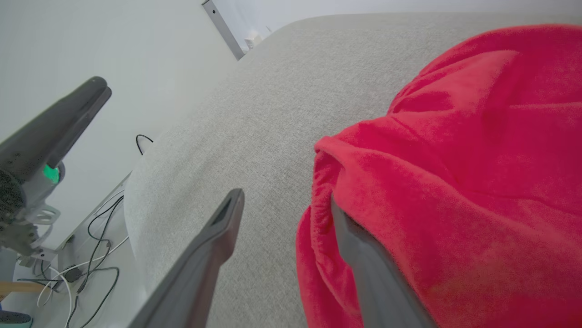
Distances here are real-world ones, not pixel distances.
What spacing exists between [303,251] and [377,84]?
160mm

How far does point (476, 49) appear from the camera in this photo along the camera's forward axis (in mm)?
105

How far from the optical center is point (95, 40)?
27.94 inches

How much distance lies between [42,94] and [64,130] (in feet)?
2.79

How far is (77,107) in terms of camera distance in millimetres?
146

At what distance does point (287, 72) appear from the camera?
0.923 ft

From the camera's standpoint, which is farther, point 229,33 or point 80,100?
point 229,33

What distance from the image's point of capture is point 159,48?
0.83 metres

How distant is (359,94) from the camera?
201 millimetres

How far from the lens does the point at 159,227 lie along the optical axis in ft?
0.72

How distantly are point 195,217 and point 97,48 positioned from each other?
0.87 metres

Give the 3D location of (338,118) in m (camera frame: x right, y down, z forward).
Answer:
(0.043, -0.040, 0.194)

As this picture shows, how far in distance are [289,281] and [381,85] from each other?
173mm

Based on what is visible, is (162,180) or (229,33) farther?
(229,33)

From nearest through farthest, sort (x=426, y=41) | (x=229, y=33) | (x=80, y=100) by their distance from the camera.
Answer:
(x=80, y=100), (x=426, y=41), (x=229, y=33)

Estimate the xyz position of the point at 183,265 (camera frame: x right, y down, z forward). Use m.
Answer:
(-0.031, 0.031, 0.067)

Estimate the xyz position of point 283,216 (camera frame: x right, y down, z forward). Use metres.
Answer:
(-0.004, 0.038, 0.164)

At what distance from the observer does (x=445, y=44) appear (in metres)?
0.20

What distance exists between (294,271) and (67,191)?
107.2cm

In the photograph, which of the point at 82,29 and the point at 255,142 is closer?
the point at 255,142

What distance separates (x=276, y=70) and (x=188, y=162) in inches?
6.41

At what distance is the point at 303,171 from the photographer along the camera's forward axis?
0.18 m

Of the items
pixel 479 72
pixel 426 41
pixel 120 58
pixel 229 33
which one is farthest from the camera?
pixel 229 33
